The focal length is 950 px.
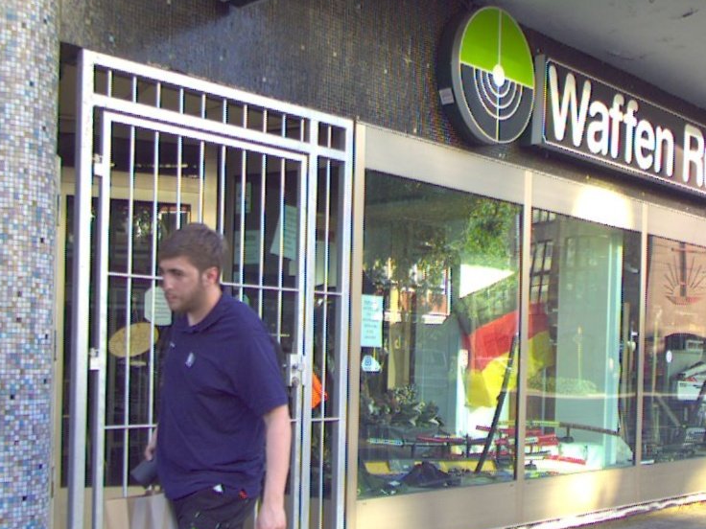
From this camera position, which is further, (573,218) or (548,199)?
(573,218)

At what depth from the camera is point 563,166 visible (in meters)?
7.34

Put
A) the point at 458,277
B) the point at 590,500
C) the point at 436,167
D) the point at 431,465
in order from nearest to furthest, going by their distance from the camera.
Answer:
the point at 436,167
the point at 431,465
the point at 590,500
the point at 458,277

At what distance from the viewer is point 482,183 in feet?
21.6

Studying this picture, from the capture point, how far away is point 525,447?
6.77 m

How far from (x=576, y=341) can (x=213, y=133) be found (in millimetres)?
4586

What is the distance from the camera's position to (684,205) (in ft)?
28.7

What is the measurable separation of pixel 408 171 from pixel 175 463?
300 centimetres

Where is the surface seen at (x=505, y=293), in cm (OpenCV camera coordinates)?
(128, 25, 818)

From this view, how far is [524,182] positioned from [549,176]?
12.7 inches

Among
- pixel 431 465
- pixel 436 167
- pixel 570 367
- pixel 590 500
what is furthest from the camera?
pixel 570 367

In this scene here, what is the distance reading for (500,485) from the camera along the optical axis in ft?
21.5

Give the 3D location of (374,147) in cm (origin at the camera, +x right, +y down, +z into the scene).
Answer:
(12, -66, 572)

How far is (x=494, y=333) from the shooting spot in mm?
8037

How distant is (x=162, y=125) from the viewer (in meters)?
4.67

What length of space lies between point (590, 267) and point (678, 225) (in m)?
0.90

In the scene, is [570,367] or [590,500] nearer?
[590,500]

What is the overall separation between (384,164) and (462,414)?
2714 millimetres

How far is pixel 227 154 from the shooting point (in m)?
6.03

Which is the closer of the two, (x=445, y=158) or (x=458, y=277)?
(x=445, y=158)

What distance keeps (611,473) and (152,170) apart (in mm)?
4314

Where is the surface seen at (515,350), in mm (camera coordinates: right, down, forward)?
(1150, 593, 6802)

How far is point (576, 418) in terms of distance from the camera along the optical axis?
8343mm
